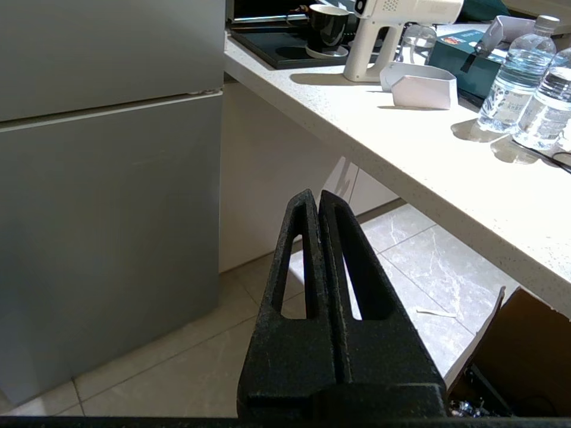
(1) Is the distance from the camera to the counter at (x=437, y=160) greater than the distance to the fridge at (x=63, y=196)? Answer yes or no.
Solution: No.
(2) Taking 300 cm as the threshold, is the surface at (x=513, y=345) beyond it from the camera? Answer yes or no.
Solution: No.
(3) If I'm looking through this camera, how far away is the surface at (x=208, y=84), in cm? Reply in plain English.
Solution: The range from the camera to the surface at (x=208, y=84) is 78.7 cm.
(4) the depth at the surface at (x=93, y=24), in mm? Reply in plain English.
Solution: Measured from the camera, the surface at (x=93, y=24) is 607 mm away.
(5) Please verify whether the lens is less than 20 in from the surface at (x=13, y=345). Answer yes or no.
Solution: No.
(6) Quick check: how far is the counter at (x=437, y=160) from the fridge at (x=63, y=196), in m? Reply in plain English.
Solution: The distance separating the counter at (x=437, y=160) and the fridge at (x=63, y=196) is roughly 0.682 m.
